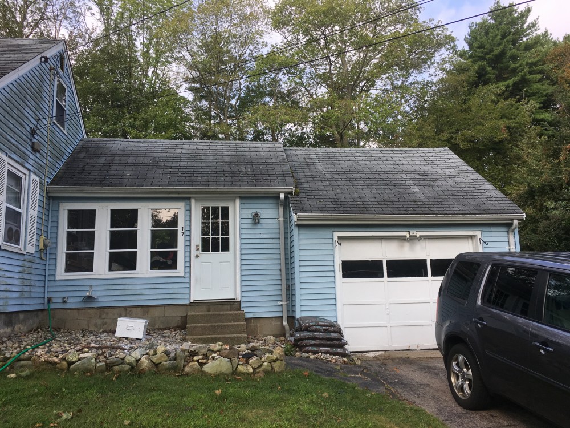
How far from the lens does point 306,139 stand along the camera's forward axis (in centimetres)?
2297

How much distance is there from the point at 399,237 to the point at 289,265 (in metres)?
2.23

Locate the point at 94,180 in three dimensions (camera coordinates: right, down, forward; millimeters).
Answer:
(-3690, -656, 8359)

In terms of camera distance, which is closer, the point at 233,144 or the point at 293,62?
the point at 233,144

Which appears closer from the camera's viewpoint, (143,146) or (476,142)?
(143,146)

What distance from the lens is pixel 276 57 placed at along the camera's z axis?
23.0 m

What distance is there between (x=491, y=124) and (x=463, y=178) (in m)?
12.6

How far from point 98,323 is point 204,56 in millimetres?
18763

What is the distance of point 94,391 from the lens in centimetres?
443

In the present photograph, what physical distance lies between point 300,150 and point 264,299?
14.9ft

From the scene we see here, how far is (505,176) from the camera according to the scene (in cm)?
2120

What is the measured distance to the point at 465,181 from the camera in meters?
10.1

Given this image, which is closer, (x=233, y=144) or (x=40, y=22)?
(x=233, y=144)

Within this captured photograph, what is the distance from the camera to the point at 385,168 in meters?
10.6

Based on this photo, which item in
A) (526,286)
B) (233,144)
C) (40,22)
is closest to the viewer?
(526,286)

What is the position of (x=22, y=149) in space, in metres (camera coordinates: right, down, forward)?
(-4.34, -1.07, 7.14)

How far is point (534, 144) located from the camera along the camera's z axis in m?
16.1

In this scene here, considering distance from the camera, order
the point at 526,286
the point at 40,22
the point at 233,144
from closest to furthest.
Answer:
the point at 526,286 < the point at 233,144 < the point at 40,22

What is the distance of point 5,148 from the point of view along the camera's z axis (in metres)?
6.58

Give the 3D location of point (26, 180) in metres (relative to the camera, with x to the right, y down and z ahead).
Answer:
(-4.37, -0.57, 7.29)

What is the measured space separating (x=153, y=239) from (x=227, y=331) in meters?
2.39

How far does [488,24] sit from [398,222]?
22.5m

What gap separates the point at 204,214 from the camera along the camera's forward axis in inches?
341
